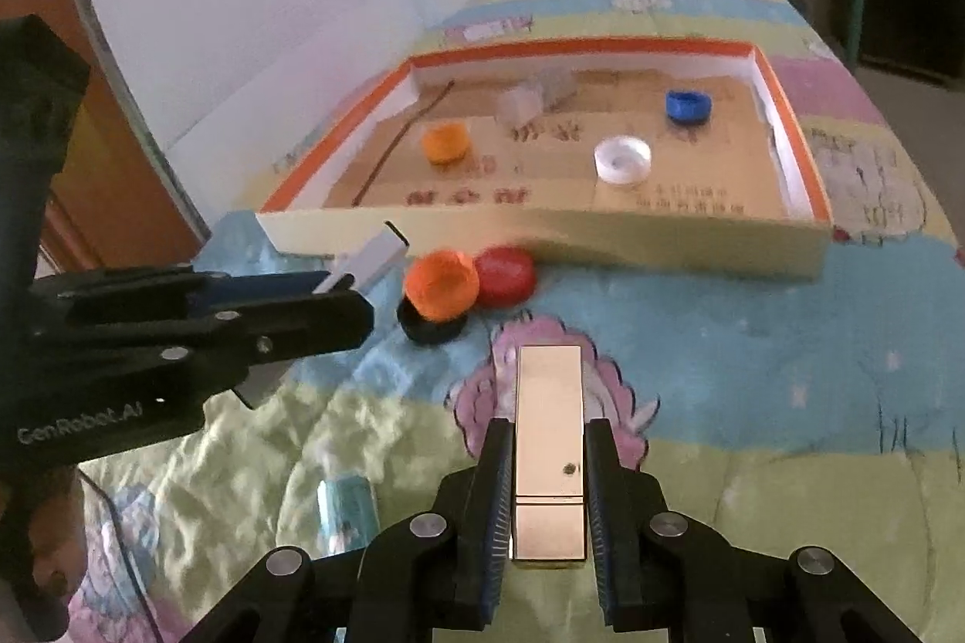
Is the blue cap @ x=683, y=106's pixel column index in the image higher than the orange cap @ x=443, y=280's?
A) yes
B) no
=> A) yes
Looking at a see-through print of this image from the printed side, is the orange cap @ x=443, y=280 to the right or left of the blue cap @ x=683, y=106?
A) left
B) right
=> A) left
